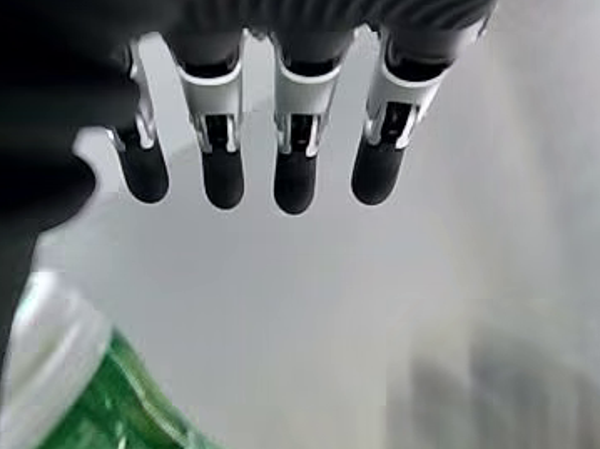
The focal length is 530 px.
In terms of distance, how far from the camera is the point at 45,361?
0.483 ft

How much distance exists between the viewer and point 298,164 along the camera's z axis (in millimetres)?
170

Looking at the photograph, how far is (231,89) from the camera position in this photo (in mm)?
144

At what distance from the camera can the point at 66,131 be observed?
56 millimetres

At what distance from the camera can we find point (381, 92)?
0.463 ft

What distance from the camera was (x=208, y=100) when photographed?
0.145 m

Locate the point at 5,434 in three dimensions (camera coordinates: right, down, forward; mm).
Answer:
(-80, 57, 132)

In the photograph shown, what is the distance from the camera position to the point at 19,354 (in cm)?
14.4

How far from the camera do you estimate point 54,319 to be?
0.538ft

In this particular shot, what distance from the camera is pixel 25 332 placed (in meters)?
0.151
